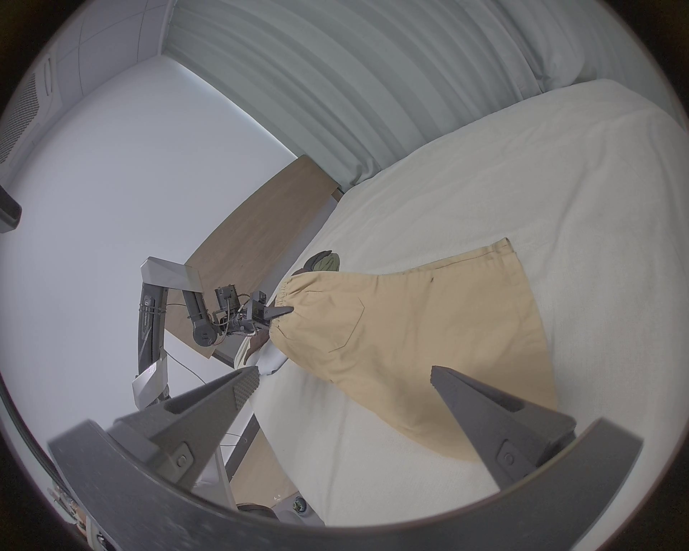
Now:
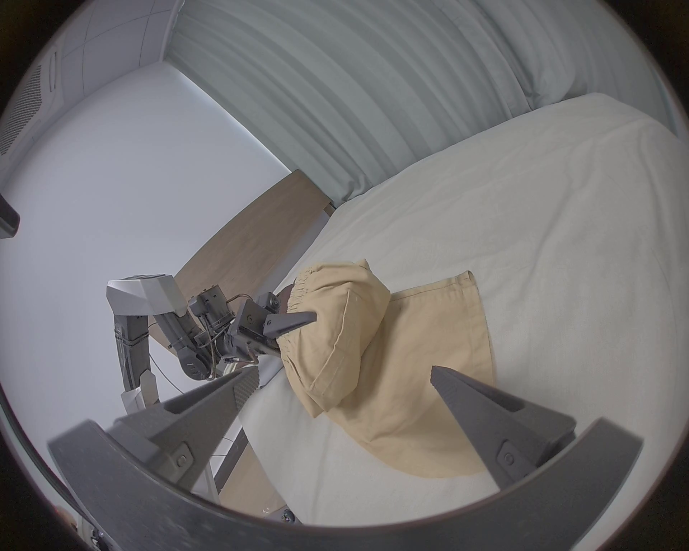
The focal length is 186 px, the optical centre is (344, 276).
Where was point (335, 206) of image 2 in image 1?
[343, 190]
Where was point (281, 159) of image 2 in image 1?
[288, 145]
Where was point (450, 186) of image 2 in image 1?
[463, 166]
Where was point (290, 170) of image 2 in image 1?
[296, 156]
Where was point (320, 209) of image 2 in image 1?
[328, 194]
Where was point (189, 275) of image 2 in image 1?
[198, 263]
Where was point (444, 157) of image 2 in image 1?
[455, 138]
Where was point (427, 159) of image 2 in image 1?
[437, 141]
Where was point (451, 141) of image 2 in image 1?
[461, 122]
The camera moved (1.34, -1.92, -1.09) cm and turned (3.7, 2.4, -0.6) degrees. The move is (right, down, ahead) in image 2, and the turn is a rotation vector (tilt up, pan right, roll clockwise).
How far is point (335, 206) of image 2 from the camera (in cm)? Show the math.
Match in image 1: (343, 190)
Lens distortion: small
Corrected for the turn = (343, 190) rotated by (-3.7, -2.4, 0.6) degrees = (336, 204)
Parallax in y = 204 - 206 = -2 px, too small to triangulate
Estimated depth ≈ 151.3 cm
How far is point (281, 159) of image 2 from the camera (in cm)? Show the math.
Match in image 1: (288, 145)
Lens distortion: too large to triangulate
Estimated depth ≈ 130.0 cm
